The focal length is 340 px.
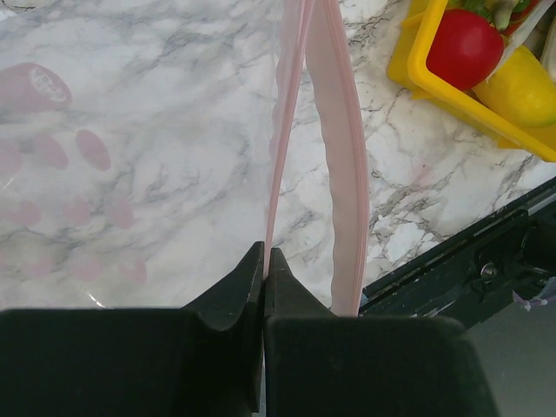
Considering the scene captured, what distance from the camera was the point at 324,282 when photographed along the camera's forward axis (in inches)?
15.10

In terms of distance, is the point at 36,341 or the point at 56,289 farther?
the point at 56,289

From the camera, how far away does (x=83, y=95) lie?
26.7 cm

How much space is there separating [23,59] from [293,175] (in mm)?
236

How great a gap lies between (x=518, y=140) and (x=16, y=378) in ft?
1.46

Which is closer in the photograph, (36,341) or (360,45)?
(36,341)

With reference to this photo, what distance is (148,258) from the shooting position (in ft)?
1.01

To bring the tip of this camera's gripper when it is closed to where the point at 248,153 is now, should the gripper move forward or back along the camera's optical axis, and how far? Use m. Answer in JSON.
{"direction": "forward", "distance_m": 0.174}

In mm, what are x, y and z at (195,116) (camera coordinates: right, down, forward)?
(-75, -85, 300)

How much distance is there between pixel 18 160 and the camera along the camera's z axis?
0.854 feet

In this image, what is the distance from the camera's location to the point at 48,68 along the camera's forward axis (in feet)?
0.84

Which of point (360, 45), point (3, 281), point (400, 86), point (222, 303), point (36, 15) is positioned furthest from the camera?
point (400, 86)

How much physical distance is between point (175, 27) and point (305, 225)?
0.22 m

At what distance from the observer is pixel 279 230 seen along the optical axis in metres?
0.35

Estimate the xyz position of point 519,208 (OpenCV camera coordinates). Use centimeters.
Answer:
(33.8, -0.5, 47.6)

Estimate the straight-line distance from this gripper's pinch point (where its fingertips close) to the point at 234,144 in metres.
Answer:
0.19

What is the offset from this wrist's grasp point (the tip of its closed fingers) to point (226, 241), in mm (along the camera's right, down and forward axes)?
(-46, 9, 183)

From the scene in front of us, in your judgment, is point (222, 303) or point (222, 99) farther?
point (222, 99)

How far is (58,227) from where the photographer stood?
279 millimetres

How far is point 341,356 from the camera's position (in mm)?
30

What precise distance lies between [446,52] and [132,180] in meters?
0.30

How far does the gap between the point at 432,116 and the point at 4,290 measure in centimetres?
45.2

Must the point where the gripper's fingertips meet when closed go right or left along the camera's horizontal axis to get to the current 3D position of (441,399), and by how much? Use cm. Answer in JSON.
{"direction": "right", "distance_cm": 2.0}

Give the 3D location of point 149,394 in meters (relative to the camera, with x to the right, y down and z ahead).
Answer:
(-0.012, 0.016, 0.030)

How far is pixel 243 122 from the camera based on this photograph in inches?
12.43

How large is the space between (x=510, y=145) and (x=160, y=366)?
0.49 meters

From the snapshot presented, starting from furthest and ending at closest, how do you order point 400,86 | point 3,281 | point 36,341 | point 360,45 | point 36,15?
point 400,86
point 360,45
point 3,281
point 36,15
point 36,341
